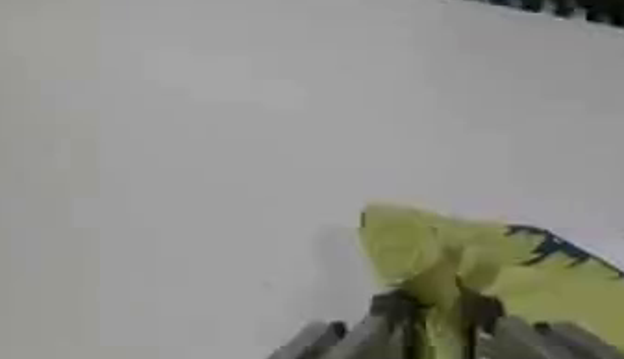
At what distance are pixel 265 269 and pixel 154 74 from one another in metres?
0.19

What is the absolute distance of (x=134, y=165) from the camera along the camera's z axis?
11.98 inches

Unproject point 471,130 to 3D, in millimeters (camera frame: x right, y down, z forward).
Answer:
(97, -30, 361)

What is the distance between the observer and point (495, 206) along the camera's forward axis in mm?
294

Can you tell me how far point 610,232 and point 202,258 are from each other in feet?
0.62

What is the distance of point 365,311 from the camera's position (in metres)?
0.23

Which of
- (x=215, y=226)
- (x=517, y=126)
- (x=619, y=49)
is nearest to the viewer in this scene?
(x=215, y=226)

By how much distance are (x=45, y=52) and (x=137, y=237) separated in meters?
0.20

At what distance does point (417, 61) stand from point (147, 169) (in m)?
0.23

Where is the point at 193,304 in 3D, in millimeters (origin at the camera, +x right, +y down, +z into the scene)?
(-42, 45, 230)

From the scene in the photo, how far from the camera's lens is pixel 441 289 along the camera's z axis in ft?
0.68

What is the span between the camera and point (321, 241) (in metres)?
0.26

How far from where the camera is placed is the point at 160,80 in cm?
38.4

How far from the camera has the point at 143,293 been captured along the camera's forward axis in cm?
23.3

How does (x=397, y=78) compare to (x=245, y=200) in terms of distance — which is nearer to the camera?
(x=245, y=200)

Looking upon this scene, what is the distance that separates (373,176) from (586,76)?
0.786 feet

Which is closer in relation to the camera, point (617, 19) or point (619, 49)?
point (619, 49)

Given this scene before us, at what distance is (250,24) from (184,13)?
2.13 inches

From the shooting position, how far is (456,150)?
1.109ft

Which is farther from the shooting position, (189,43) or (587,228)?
(189,43)

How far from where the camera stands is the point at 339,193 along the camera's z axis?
0.968ft

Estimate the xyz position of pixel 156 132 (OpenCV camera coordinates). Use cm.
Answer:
(-8.0, -2.5, 33.3)

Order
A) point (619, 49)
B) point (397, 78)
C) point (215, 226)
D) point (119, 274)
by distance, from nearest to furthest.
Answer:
1. point (119, 274)
2. point (215, 226)
3. point (397, 78)
4. point (619, 49)
